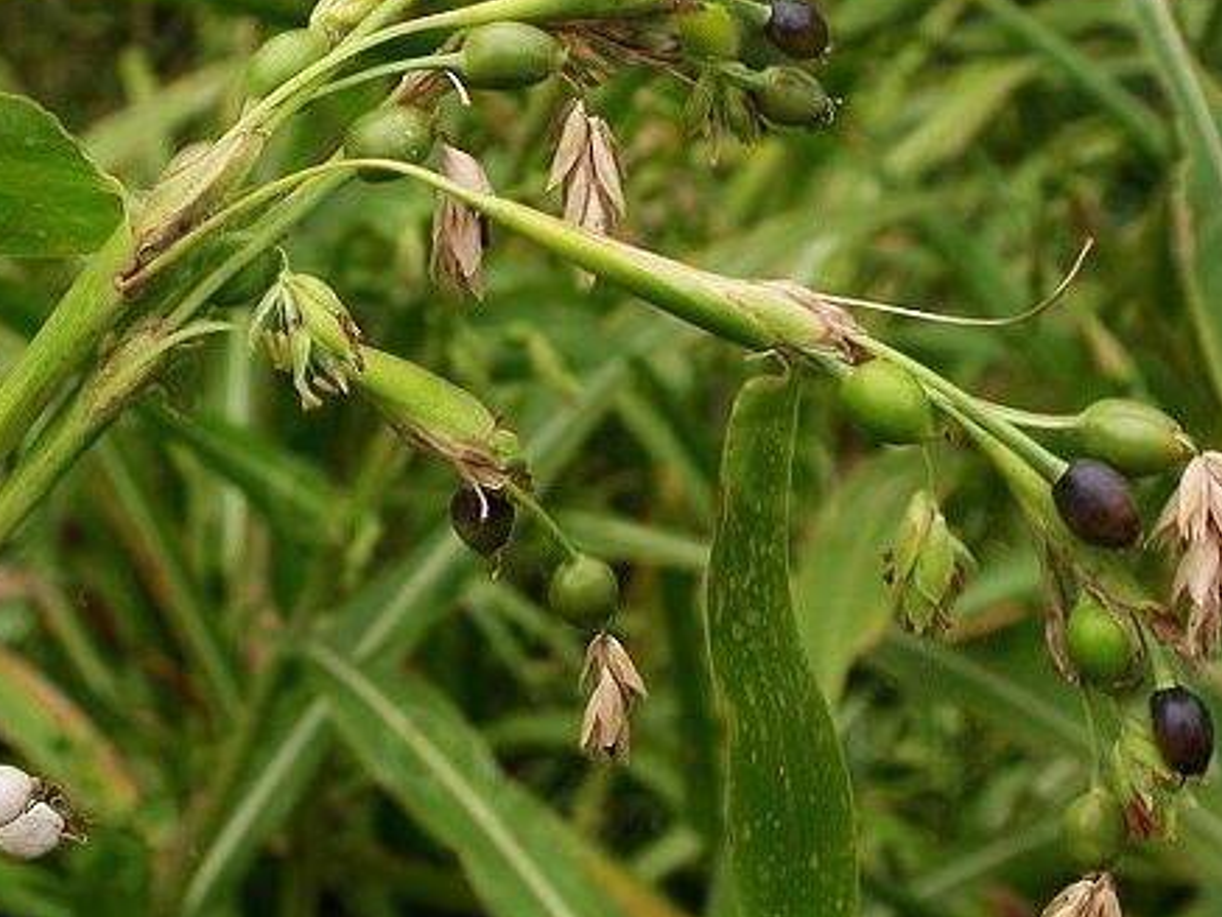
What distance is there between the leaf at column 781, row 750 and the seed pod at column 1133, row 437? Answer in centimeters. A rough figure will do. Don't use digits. Seven centimetres.
